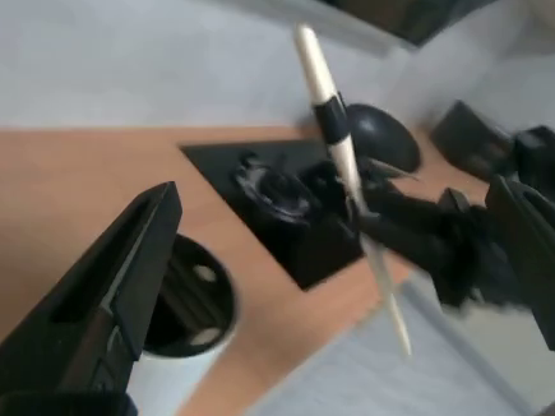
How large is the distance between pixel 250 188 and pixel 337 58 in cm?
43.8

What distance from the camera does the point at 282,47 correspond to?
0.939 meters

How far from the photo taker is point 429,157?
158.8 cm

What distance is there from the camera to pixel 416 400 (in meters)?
1.640

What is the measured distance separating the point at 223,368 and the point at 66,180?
0.357 metres

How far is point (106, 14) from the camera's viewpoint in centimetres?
62.3

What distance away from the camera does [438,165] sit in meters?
1.565

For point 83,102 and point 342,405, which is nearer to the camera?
point 83,102

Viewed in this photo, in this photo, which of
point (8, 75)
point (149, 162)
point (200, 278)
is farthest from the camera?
point (149, 162)

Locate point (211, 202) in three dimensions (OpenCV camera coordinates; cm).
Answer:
(-12.1, -1.0, 77.7)

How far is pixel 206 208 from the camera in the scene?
759 mm

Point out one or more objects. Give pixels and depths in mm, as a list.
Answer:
- white holder (202,347): 328 mm

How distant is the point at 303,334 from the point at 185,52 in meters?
0.547

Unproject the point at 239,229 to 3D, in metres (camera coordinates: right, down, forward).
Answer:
(-0.069, 0.039, 0.766)

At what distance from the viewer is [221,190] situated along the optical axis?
0.811 metres

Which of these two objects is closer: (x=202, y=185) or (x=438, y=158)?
(x=202, y=185)

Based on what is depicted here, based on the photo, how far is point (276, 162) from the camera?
39.47 inches

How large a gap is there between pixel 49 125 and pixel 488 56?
170.4 cm
